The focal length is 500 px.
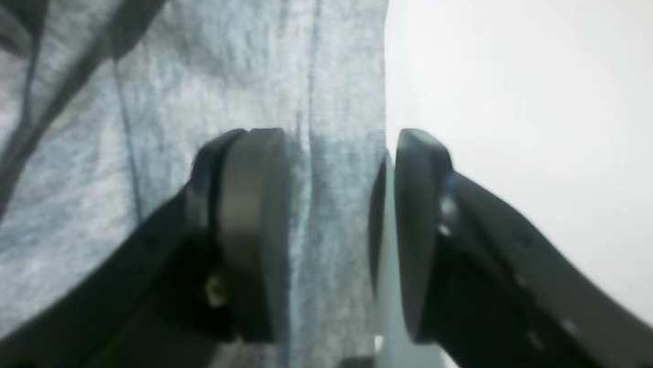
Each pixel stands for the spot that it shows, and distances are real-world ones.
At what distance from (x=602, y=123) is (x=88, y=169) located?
127mm

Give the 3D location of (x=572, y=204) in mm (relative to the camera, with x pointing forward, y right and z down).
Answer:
(131, 67, 5)

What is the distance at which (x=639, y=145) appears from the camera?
0.435 ft

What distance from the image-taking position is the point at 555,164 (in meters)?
0.130

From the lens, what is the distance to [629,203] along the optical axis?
134 millimetres

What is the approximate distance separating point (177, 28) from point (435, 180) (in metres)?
0.064

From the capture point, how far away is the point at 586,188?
0.132 meters

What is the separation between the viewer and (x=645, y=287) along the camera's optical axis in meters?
0.137

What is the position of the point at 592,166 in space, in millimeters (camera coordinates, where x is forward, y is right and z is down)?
(131, 73, -5)

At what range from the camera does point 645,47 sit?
0.130 meters

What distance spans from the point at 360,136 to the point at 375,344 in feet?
0.163

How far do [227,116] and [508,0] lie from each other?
7.5 centimetres

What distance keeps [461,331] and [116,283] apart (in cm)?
5.3

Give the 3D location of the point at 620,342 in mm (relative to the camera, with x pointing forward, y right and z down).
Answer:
(53, 33, 18)

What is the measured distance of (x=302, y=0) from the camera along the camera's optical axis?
11.1 centimetres

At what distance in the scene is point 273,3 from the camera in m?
0.112

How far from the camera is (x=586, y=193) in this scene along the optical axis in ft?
0.432

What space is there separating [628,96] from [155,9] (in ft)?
0.397
